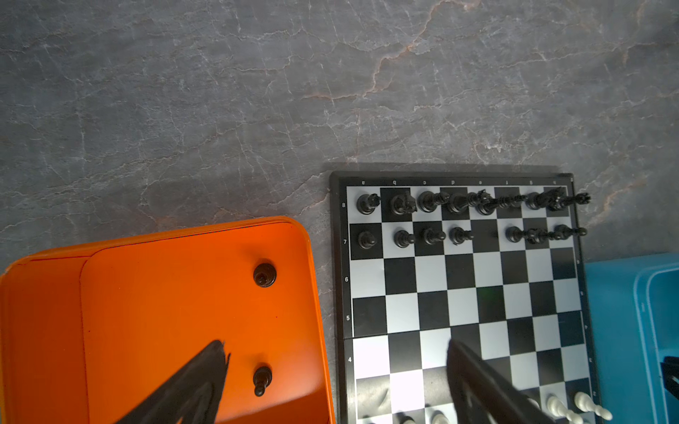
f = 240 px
In standard image coordinates, is the x value of the orange tray at (114, 310) greater than half the image width?
No
If one sentence says the board at (491, 292) is not left of centre and another says the board at (491, 292) is not right of centre, which sentence is wrong, the first or the second?
The second
